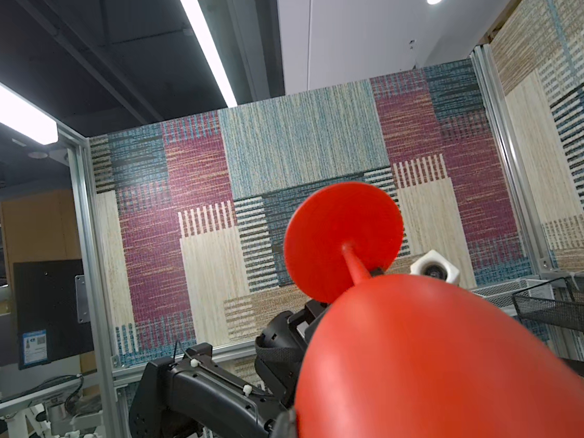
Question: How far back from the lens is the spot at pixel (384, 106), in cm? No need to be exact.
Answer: 88 centimeters, roughly.

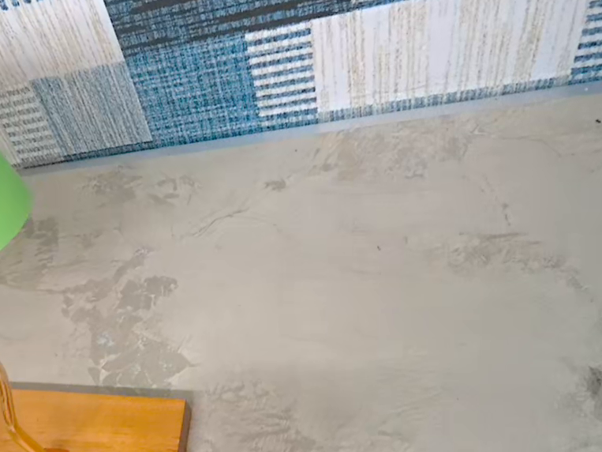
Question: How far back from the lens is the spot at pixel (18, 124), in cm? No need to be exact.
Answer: 65 centimeters, roughly.

